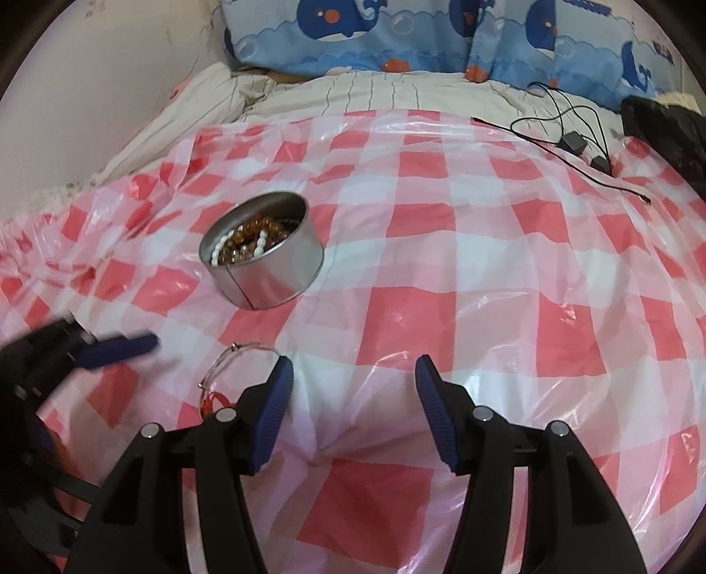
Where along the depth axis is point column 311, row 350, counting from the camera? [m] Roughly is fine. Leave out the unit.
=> 0.16
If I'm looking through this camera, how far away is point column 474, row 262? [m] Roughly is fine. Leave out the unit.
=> 0.17
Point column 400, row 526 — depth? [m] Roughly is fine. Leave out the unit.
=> 0.09
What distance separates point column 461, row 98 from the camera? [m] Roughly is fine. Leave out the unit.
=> 0.46
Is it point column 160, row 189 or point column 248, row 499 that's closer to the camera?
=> point column 248, row 499
